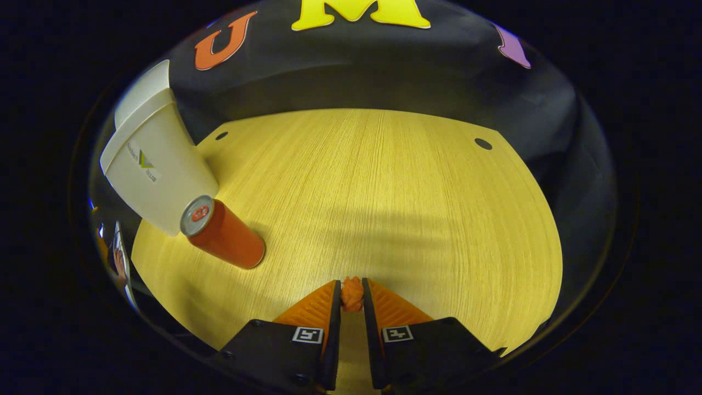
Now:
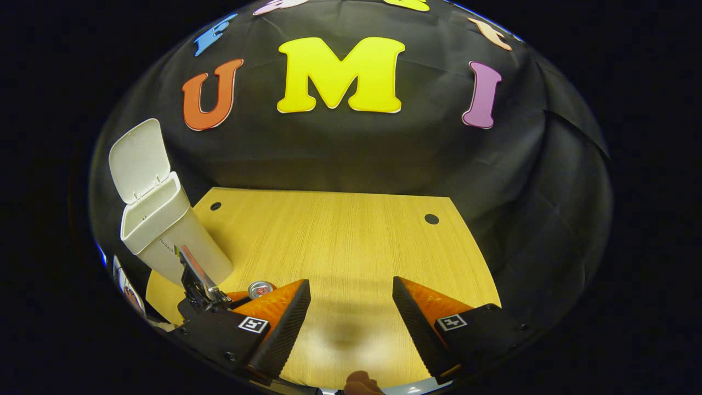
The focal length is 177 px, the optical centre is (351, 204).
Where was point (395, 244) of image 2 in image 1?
[442, 161]
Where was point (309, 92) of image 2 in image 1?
[326, 11]
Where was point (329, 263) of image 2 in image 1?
[346, 176]
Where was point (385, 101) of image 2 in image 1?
[412, 17]
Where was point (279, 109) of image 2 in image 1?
[294, 28]
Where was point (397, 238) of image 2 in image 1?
[444, 156]
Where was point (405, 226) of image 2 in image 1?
[451, 146]
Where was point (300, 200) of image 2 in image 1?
[318, 118]
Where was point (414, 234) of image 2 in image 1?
[465, 153]
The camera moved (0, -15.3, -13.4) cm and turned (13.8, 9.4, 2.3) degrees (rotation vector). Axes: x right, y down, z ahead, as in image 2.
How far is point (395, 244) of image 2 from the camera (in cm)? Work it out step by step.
Match in image 1: (442, 161)
Lens distortion: too large to triangulate
Depth ~ 48.7 cm
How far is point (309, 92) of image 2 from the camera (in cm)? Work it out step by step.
Match in image 1: (326, 11)
Lens distortion: too large to triangulate
Depth ~ 39.5 cm
